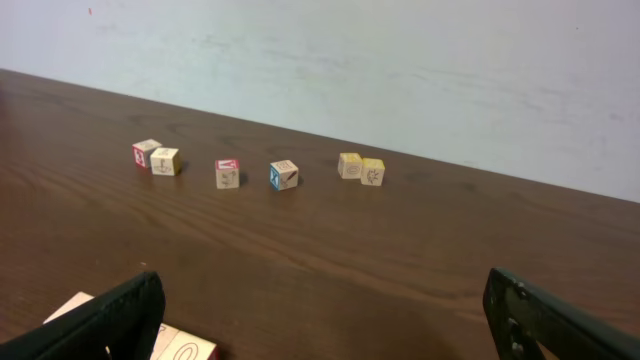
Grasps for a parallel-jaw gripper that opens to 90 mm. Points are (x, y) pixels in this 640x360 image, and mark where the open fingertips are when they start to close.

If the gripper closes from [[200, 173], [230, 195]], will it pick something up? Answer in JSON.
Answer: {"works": false, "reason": "slips"}

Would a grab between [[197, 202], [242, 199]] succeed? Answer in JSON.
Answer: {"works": false, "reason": "misses"}

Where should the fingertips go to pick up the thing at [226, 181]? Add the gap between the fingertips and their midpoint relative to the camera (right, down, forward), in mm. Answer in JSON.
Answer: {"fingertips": [[207, 183], [248, 182]], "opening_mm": 53, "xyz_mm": [-119, 6, 436]}

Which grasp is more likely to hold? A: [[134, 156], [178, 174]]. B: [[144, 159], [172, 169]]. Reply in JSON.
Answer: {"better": "A", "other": "too_narrow"}

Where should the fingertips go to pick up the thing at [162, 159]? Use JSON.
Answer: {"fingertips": [[145, 176], [185, 159]]}

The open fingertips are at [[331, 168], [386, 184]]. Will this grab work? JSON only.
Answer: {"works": true}

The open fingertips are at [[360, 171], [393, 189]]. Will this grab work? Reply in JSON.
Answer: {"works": false, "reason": "finger_hits_object"}

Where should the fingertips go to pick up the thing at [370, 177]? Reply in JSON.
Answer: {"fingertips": [[331, 170], [387, 181]]}

